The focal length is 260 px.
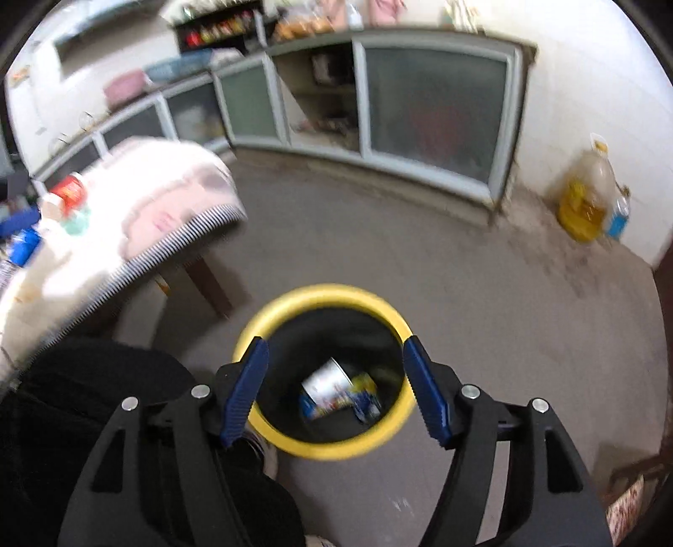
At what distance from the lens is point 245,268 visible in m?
0.88

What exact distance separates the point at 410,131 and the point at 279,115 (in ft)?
2.45

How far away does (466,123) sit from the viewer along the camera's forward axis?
70.2 centimetres

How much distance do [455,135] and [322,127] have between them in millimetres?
885

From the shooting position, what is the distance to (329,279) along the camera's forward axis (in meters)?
0.81

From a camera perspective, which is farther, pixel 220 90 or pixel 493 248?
pixel 220 90

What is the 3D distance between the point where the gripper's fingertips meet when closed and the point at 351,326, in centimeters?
35.0

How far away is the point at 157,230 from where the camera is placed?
0.773ft

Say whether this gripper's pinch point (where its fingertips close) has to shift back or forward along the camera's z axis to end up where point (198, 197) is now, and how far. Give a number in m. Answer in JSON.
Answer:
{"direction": "forward", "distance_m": 0.142}

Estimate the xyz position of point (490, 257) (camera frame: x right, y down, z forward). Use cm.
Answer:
(54.7, -5.8, 80.9)

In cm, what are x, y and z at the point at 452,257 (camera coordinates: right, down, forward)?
(39.7, -5.4, 82.7)

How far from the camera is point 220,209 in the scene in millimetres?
282

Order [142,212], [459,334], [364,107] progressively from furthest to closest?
1. [364,107]
2. [459,334]
3. [142,212]

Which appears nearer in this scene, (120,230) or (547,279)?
(120,230)

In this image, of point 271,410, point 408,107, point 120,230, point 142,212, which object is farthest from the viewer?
point 408,107

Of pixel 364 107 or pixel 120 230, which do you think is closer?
pixel 120 230

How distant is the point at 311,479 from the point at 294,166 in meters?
1.47

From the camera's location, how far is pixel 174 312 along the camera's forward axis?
770mm

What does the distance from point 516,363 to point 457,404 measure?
689 mm

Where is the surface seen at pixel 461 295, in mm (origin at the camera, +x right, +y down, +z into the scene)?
(377, 66, 722)

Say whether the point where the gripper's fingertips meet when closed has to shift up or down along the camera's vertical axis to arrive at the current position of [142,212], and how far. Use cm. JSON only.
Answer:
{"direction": "up", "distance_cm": 10.7}

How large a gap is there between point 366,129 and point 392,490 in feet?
4.00

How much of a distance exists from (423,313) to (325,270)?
34.1 centimetres

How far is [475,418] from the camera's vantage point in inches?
2.31

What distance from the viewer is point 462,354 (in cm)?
59.8

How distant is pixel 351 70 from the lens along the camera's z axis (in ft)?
3.63

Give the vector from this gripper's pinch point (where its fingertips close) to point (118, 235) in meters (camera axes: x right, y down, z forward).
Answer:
(-0.247, -0.078, 0.080)
